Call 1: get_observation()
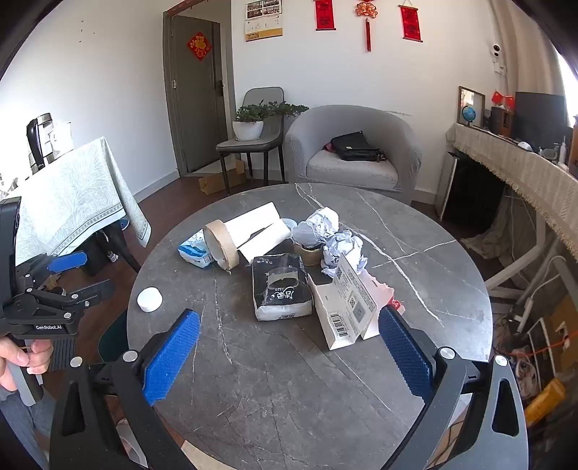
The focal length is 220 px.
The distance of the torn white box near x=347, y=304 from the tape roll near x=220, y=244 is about 14cm.
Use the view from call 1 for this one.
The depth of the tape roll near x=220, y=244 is 23cm.
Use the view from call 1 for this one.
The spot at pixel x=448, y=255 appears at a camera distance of 26cm.
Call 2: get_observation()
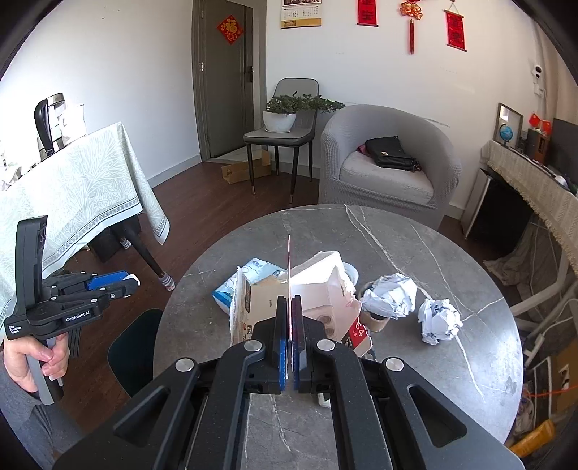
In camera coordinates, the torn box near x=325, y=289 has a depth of 15cm.
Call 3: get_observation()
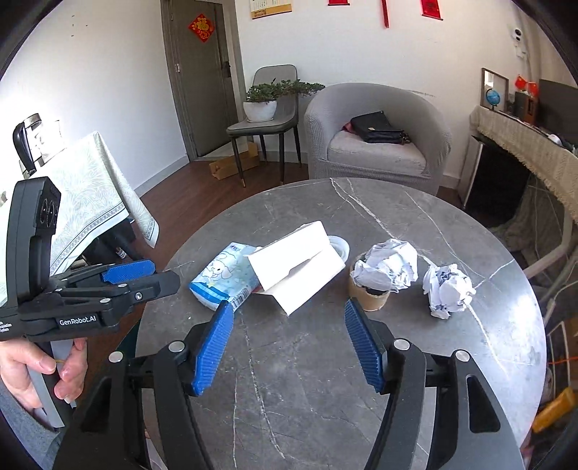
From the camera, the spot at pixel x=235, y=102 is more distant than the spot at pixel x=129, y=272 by 223cm.
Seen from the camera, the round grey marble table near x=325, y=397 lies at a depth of 13cm.
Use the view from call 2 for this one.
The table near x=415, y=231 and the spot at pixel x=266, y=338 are 36cm apart.
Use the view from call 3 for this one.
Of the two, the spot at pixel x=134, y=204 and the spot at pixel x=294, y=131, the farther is the spot at pixel x=294, y=131.
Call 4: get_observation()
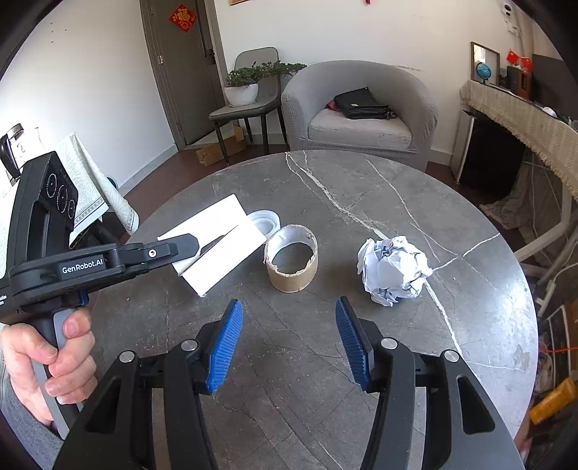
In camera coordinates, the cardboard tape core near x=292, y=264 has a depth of 19cm.
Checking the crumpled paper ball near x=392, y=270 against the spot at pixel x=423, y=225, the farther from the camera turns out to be the spot at pixel x=423, y=225.
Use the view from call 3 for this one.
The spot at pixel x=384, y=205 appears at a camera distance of 31cm.
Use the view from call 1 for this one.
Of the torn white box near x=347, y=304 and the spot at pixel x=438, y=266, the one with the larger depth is the spot at pixel x=438, y=266.
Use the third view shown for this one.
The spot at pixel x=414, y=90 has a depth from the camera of 103cm.
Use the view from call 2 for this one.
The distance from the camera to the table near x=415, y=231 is 35cm.
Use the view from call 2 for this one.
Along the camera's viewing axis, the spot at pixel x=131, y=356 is 45cm out.
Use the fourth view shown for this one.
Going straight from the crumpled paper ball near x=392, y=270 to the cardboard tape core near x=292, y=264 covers 9cm.
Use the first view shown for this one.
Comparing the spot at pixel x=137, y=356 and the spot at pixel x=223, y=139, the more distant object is the spot at pixel x=223, y=139.
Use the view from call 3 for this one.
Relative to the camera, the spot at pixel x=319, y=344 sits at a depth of 17cm.
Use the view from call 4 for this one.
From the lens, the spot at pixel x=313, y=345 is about 14cm away.
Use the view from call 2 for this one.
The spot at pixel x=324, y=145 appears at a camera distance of 96cm.
